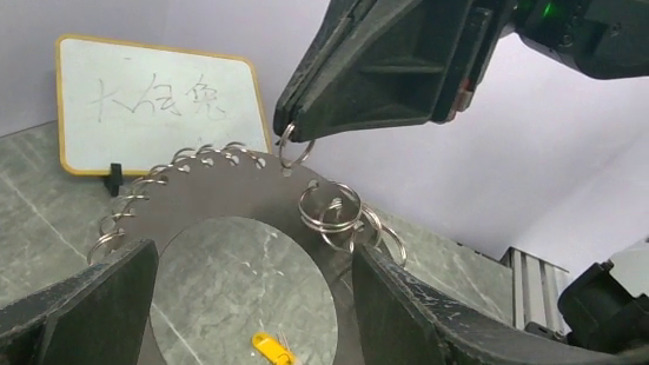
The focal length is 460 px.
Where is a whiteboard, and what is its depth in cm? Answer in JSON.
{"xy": [137, 104], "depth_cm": 64.0}
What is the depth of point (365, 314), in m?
0.130
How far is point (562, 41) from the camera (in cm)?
24.9
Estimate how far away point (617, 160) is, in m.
0.636
